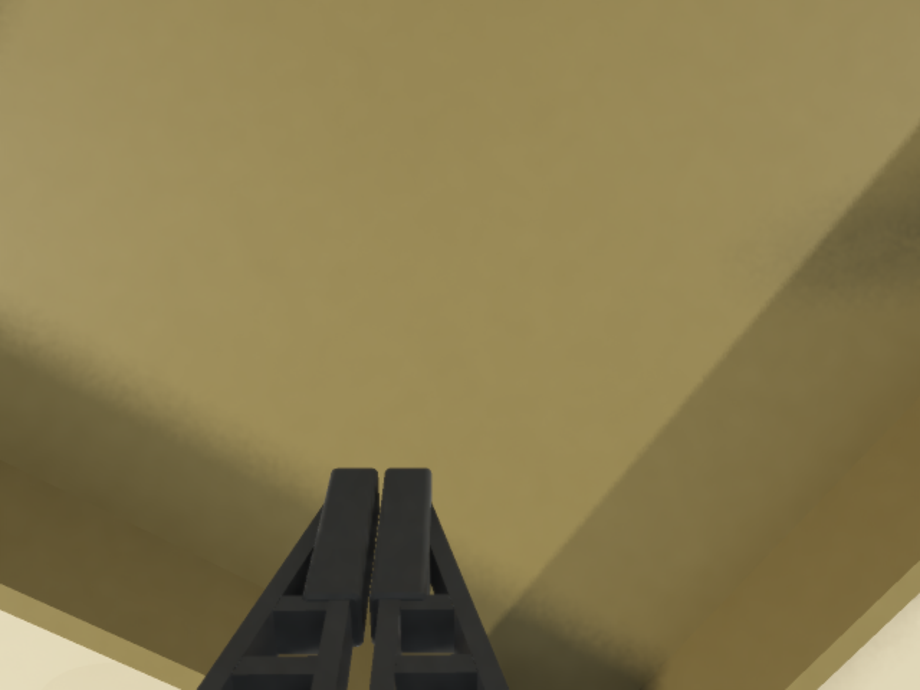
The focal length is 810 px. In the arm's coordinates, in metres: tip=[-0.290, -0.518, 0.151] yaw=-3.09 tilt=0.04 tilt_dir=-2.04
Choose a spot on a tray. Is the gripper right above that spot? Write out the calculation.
Tray: pixel (470, 314)
Spot straight below the gripper: (396, 340)
Error right in the image ~ 0.016 m
Error up in the image ~ 0.005 m
Image right, in the arm's axes = (cos(yaw), sin(yaw)) = (cos(-3.09), sin(-3.09)) = (-0.999, -0.052)
Image up, in the arm's axes = (-sin(yaw), cos(yaw)) = (0.052, -0.999)
Move = error right * image right + error up * image up = 0.016 * (-0.999, -0.052) + 0.005 * (0.052, -0.999) = (-0.016, -0.006) m
New position = tip + move = (-0.290, -0.518) + (-0.016, -0.006) = (-0.306, -0.524) m
Distance to move = sqrt((-0.016)**2 + (-0.006)**2) = 0.017 m
Lined up (within 0.02 m)? 0.017 < 0.02, so yes
